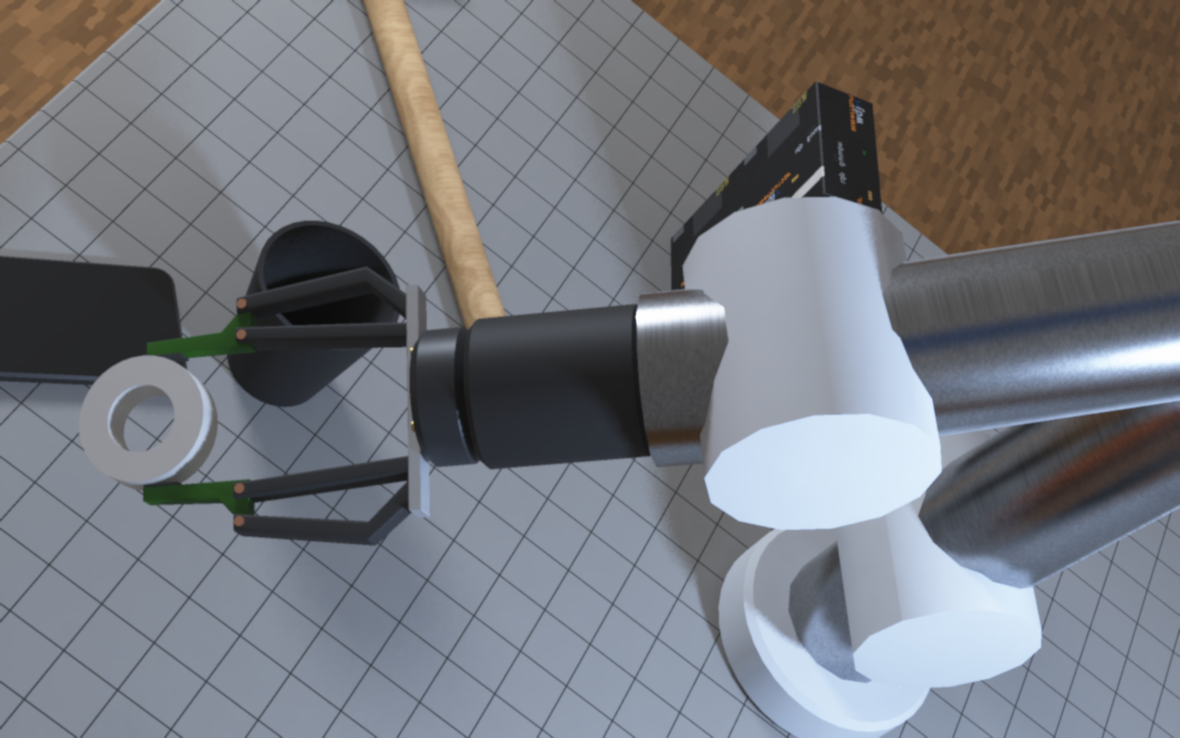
How much farther pixel column 582, row 103 is than pixel column 922, row 331 from the camera: 18.8 inches.
When pixel column 574, row 380 and pixel column 423, row 133 are compared by distance to the camera, the closer is pixel column 574, row 380.
The front-to-back separation from pixel column 948, row 337 back to pixel column 1140, row 217 is 80.1 inches.
Measured from the camera, pixel column 1150, row 586 is 52.3 inches away.
distance from pixel column 1150, row 586 to pixel column 948, row 337 is roughly 22.8 inches
The vector from pixel column 1140, row 217 to pixel column 582, row 103 has a length of 69.1 inches.
